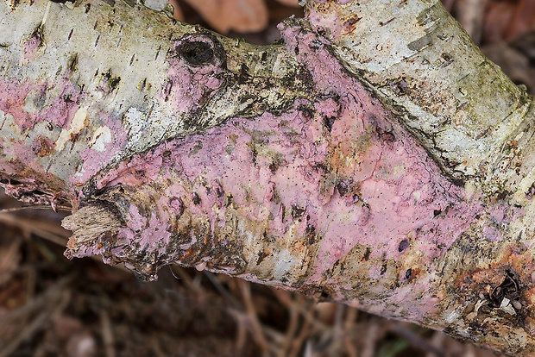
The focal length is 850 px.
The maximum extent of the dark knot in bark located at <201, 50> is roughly 1.4cm.
